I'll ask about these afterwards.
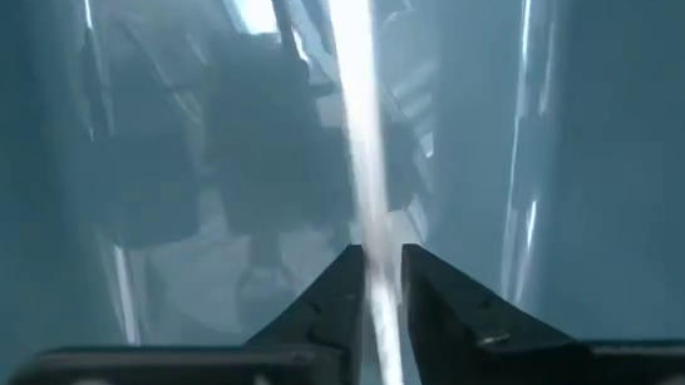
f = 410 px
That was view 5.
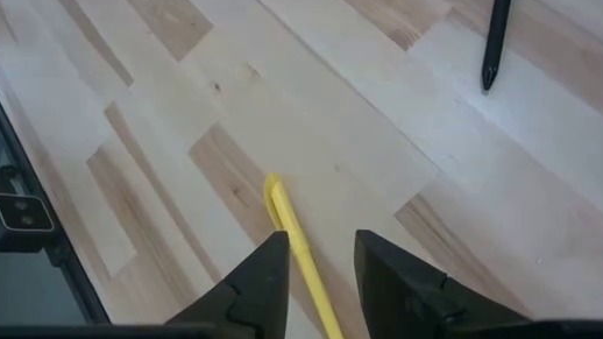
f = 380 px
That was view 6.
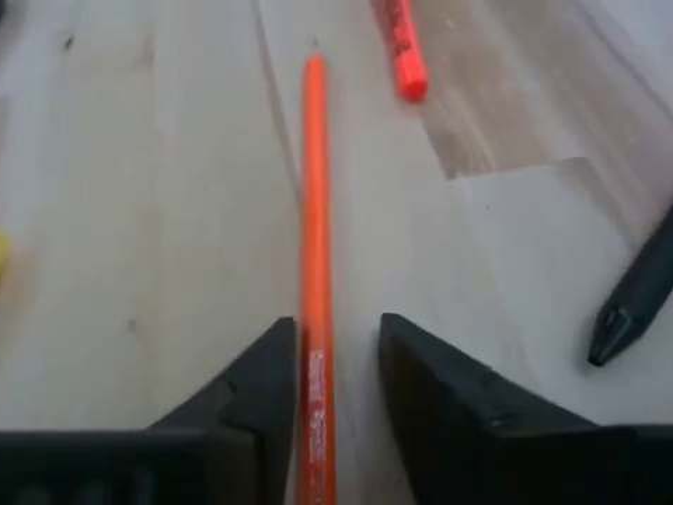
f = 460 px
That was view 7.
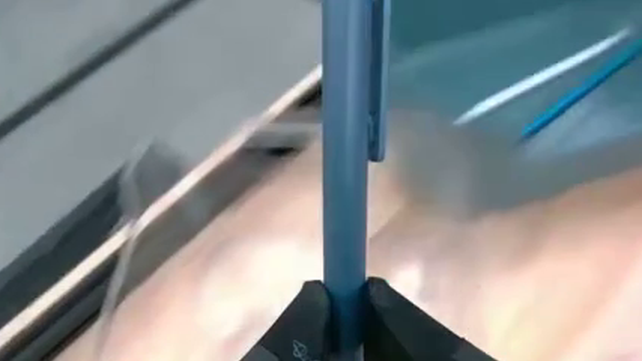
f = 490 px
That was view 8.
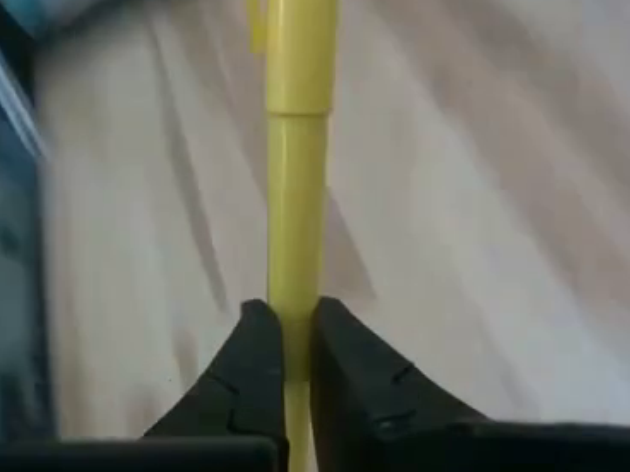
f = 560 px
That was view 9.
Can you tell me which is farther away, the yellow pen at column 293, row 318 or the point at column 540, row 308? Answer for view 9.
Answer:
the point at column 540, row 308
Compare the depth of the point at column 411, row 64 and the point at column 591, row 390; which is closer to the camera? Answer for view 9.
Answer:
the point at column 591, row 390
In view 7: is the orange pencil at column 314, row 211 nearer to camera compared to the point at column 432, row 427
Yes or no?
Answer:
no
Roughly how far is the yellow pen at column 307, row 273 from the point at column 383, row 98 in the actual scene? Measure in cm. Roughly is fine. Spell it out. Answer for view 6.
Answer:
thirteen centimetres
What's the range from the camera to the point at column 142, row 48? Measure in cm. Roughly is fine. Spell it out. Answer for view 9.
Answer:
forty-five centimetres
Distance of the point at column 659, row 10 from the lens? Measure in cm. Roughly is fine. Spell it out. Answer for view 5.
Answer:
ten centimetres
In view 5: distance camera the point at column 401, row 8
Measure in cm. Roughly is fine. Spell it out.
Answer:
twelve centimetres
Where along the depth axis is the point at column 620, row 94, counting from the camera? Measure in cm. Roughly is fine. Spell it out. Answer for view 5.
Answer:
twelve centimetres
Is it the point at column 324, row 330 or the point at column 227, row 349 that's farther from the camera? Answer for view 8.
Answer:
the point at column 227, row 349
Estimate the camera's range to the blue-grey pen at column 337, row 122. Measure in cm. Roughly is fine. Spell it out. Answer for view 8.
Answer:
nine centimetres
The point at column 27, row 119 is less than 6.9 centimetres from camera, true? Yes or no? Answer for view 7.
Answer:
no
